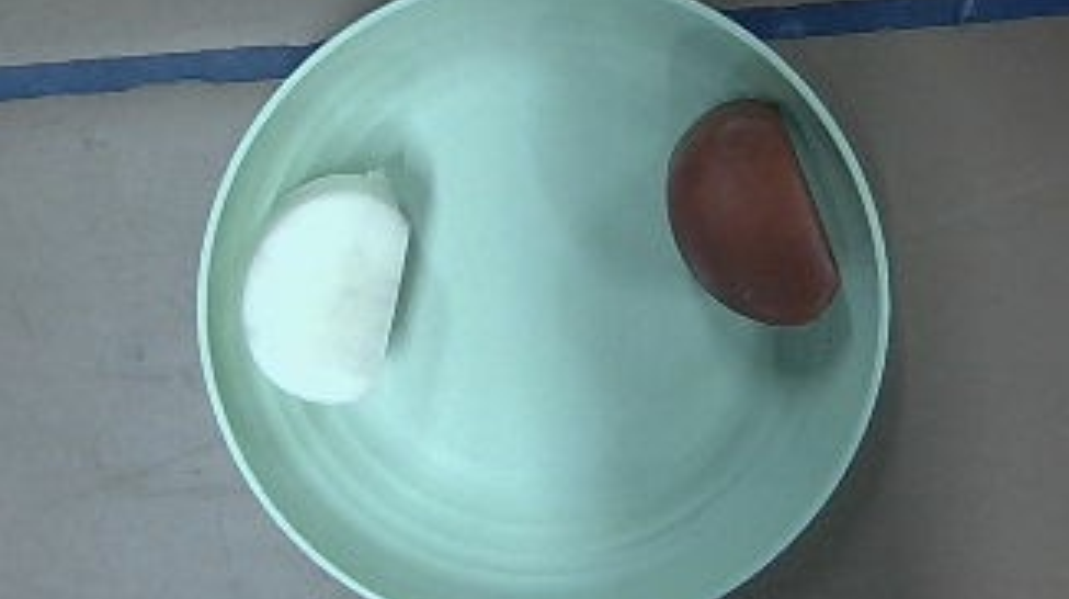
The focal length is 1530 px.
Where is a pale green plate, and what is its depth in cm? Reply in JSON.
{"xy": [577, 449], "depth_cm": 46.9}
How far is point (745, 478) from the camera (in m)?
0.464
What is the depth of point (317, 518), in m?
0.457
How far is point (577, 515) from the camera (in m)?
0.470
